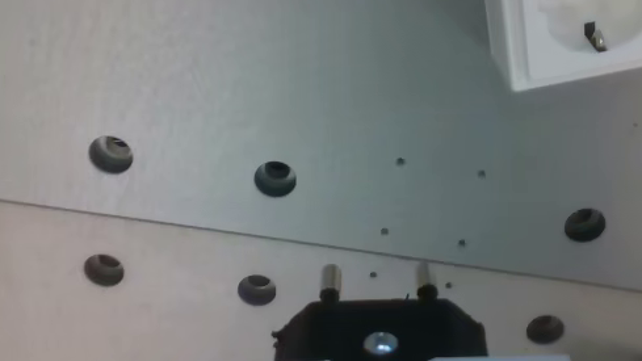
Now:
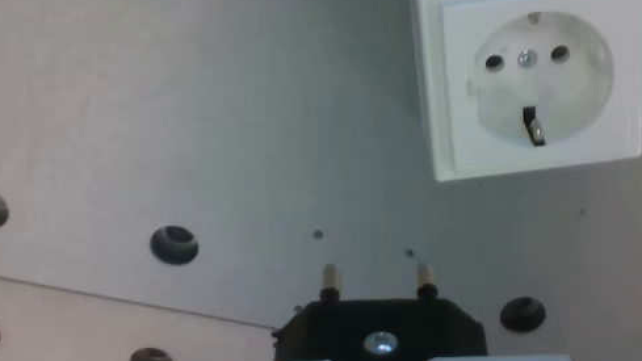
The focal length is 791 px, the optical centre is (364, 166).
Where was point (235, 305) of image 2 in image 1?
[329, 231]
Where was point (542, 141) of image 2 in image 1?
[604, 47]
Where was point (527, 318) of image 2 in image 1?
[588, 228]
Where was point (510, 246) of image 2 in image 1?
[571, 161]
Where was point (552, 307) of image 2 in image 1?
[611, 216]
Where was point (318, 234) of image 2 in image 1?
[400, 161]
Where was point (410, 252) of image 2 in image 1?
[481, 173]
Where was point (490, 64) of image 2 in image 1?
out of view
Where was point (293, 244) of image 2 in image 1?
[379, 172]
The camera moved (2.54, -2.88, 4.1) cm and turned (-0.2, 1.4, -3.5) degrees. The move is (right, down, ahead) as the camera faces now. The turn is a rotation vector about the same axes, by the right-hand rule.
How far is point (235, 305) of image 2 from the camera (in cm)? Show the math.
Same point in image 1: (329, 231)
Lens distortion: small
With the camera's turn undone = (329, 231) rotated by (0.2, -1.4, 3.5) degrees = (306, 225)
Parallax in y = 225 − 305 = -80 px
Pixels from centre = 225 − 166 = 59 px
Depth = (focal length × move down − pixels from centre × move ahead) / parallax = (791 × (-2.88) − 59 × 4.1) / (-80) = (-2278.08 − 241.9) / (-80) = -2519.98 / (-80) = 31.5 cm
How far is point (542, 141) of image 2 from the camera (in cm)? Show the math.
Same point in image 1: (604, 47)
Lens distortion: small
With the camera's turn undone = (604, 47) rotated by (0.2, -1.4, 3.5) degrees = (590, 59)
Parallax in y = 59 − 141 = -82 px
Pixels from centre = 59 − 166 = -107 px
Depth = (focal length × move down − pixels from centre × move ahead) / parallax = (791 × (-2.88) − (-107) × 4.1) / (-82) = (-2278.08 − (-438.7)) / (-82) = -1839.38 / (-82) = 22.4 cm
